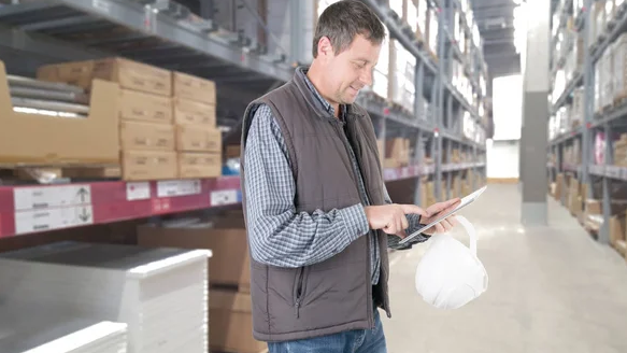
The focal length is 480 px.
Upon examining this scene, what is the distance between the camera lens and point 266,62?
290 centimetres

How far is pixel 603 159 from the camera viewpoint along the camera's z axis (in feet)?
22.1

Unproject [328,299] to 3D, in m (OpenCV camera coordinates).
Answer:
(0.04, 0.31, 1.21)

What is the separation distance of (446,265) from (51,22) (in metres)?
1.86

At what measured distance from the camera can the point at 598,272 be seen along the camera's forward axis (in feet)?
15.6

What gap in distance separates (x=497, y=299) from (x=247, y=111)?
3.26 m

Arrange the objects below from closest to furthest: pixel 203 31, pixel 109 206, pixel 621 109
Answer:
pixel 109 206 < pixel 203 31 < pixel 621 109

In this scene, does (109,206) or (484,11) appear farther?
(484,11)

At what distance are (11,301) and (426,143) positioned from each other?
878 cm

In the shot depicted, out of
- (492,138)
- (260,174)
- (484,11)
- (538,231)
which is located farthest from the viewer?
(492,138)

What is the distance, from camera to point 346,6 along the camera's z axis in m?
1.26

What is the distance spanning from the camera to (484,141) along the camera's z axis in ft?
64.5

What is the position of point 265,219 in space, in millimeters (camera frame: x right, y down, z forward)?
(-114, 100, 1132)

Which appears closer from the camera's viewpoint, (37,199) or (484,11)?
(37,199)

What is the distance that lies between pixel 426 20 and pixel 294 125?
21.9 feet

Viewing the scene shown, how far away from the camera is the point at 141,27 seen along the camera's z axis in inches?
74.6

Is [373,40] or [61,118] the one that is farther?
[61,118]

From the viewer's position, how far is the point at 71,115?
1.67 metres

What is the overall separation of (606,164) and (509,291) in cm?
333

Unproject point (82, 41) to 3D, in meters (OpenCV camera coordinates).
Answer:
(-1.15, -0.67, 2.37)

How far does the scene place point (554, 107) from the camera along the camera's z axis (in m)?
13.3

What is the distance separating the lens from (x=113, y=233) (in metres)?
3.22

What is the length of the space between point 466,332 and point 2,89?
113 inches
